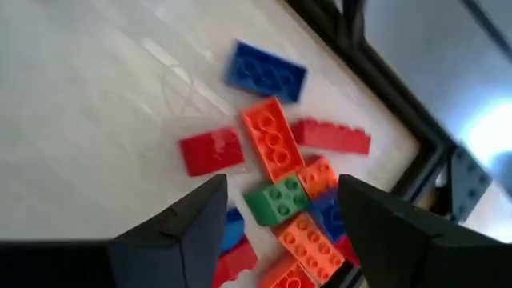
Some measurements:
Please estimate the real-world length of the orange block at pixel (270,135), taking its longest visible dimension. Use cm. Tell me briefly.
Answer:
Roughly 6.3 cm at its longest.
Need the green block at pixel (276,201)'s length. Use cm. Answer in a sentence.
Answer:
I'd put the green block at pixel (276,201) at 4.8 cm.
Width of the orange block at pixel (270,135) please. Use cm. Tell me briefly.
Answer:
3.2 cm wide.
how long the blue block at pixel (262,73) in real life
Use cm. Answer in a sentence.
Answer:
It's 6.2 cm long.
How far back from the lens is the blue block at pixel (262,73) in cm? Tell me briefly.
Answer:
Around 21.4 cm.
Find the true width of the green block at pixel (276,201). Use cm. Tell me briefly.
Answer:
Around 3.1 cm across.
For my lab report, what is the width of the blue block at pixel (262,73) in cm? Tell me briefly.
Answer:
roughly 3.4 cm
